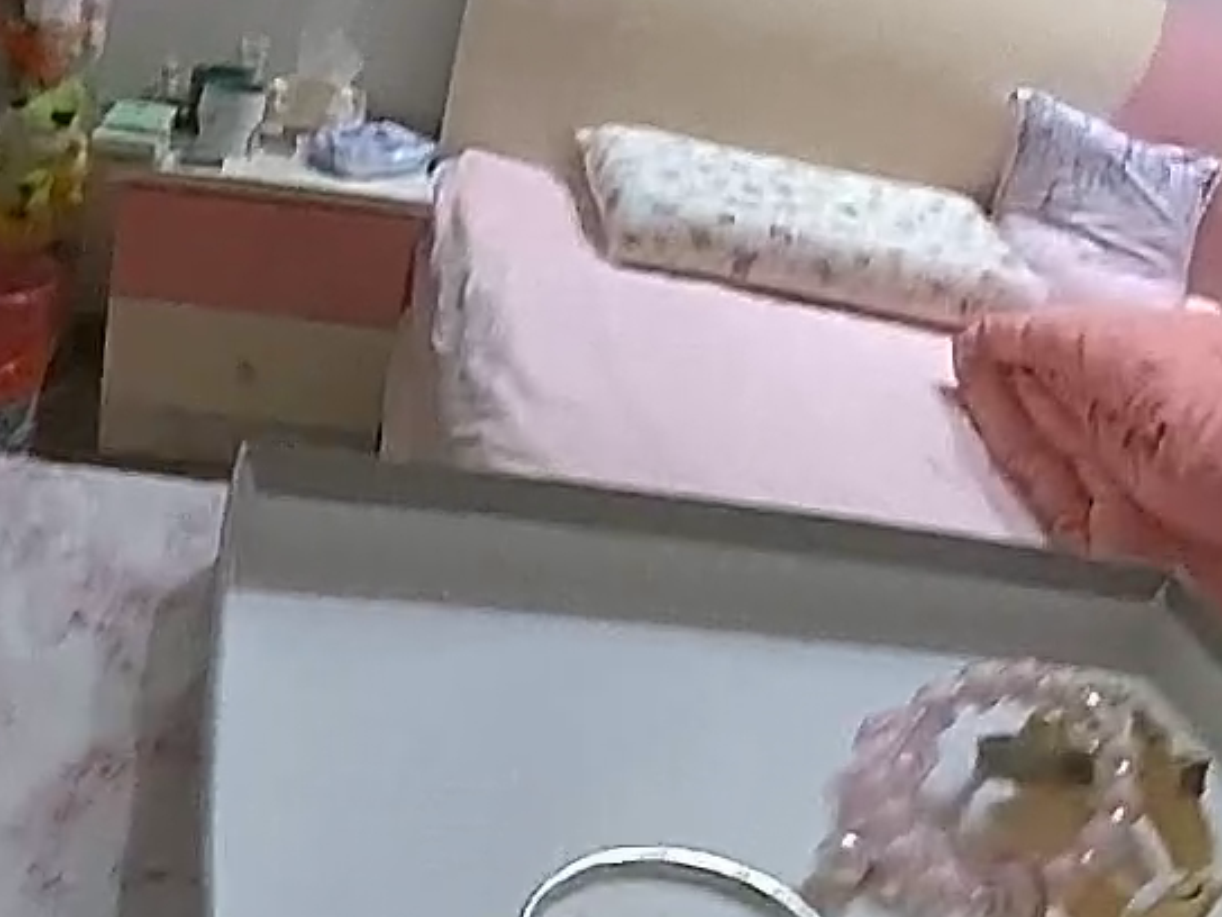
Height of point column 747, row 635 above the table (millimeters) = 0
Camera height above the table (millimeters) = 199
